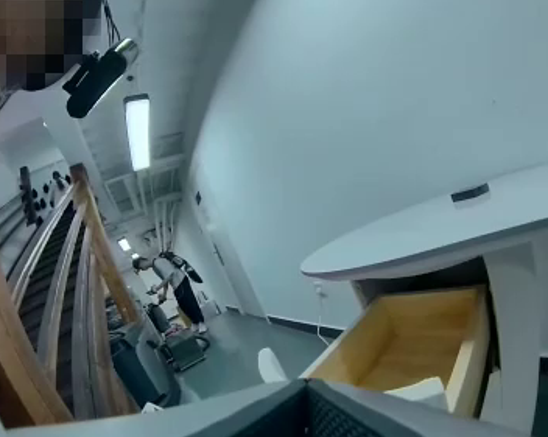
Work out which of the spot at <257, 73> and the spot at <204, 254> is closer to the camera.
The spot at <257, 73>, I think.
Work out which of the spot at <133, 204> and the spot at <407, 129> is closer to the camera.
The spot at <407, 129>, I think.
Work out which of the spot at <198, 198> and the spot at <293, 188> is closer to the camera.
The spot at <293, 188>, I think.
Is the spot at <477, 336> less than 0.1 meters away from where the picture was taken?
no
Estimate the distance that separates the spot at <133, 204> and the spot at <257, 73>.
Close to 3.56 meters.
